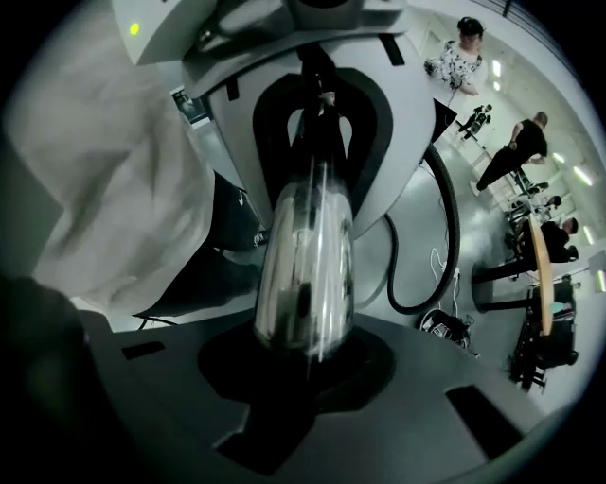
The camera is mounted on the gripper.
(1) Tell me: the point at (371, 290) or the point at (226, 177), which is nearer the camera? Format: JSON
Solution: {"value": "point at (371, 290)"}
(2) In this picture, how far from the camera is the point at (385, 271), in inches? No need to be exact. Format: JSON
Solution: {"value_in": 38}
(3) Please tell me the depth of the point at (419, 279) as seen from the camera. Use inches. No need to be exact. Format: JSON
Solution: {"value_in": 37}
(4) What distance is the point at (424, 248) from the camera at, in inches? No need to be exact. Format: JSON
Solution: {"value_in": 40}
